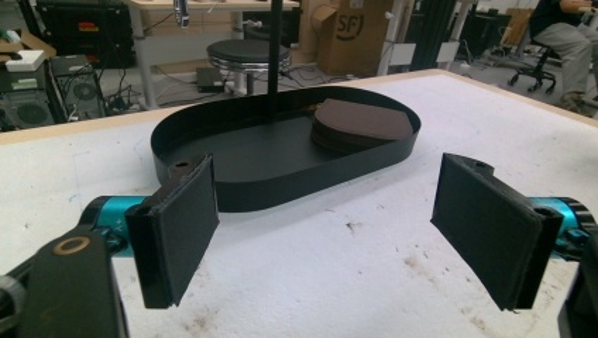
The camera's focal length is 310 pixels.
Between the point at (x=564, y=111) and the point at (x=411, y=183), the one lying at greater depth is the point at (x=564, y=111).
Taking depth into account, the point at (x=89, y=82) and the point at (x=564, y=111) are 161.2cm apart.
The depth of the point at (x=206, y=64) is 237.7cm.
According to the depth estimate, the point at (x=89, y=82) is 132.5cm from the camera.
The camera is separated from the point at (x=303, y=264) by 20.7cm.
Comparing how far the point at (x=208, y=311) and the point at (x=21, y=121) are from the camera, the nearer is the point at (x=208, y=311).
